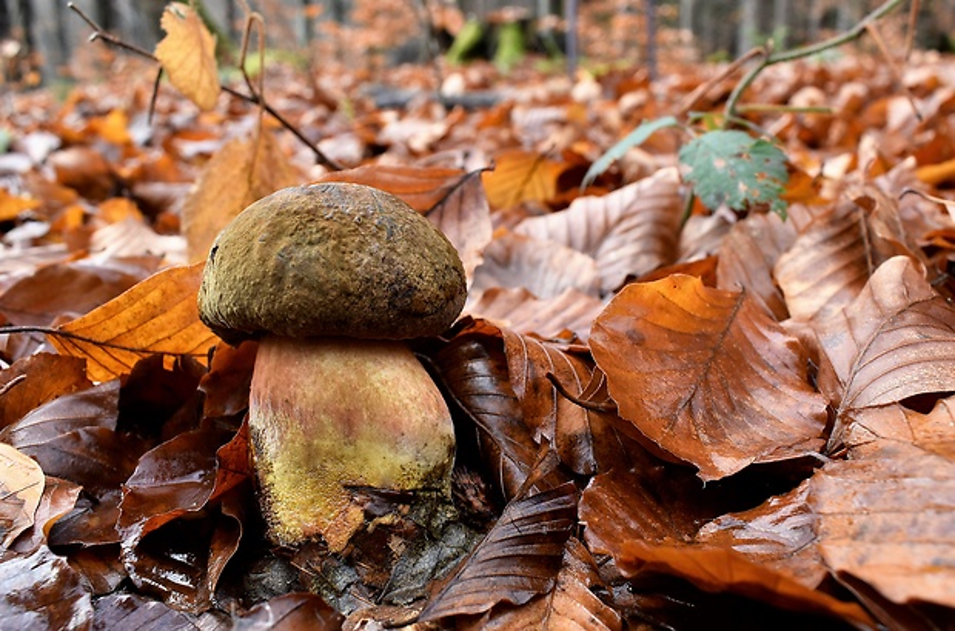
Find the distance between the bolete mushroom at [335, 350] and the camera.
The bolete mushroom at [335, 350] sits about 11.4 inches away.
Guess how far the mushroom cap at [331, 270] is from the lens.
I'd say 10.7 inches.
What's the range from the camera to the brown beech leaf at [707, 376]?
The brown beech leaf at [707, 376] sits about 11.7 inches away.
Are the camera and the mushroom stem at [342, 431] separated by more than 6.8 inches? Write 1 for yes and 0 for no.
1
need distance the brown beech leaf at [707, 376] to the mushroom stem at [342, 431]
3.9 inches or so.
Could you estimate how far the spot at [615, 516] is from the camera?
I'd estimate 10.7 inches.
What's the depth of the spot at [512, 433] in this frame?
I'd say 12.1 inches.
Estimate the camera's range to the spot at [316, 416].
It's 11.2 inches away.
